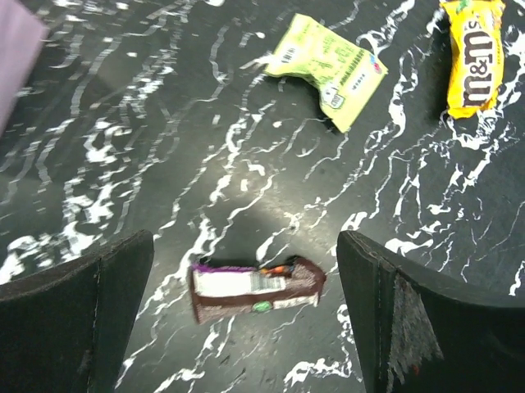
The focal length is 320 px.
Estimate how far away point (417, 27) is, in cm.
32.7
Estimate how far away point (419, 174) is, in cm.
32.3
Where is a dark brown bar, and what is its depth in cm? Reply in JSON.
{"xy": [255, 288], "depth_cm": 27.9}
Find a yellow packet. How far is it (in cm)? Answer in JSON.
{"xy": [475, 53], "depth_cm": 29.5}
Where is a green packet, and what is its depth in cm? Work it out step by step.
Location: (326, 66)
Opposite edges: (280, 41), (367, 100)
Apparent size = sqrt((367 - 280)^2 + (100 - 41)^2) = 105 px
True size ≈ 10.1 cm
Depth = focal length * true size / apparent size = 320 * 10.1 / 105 = 30.8 cm
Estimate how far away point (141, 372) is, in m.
0.302
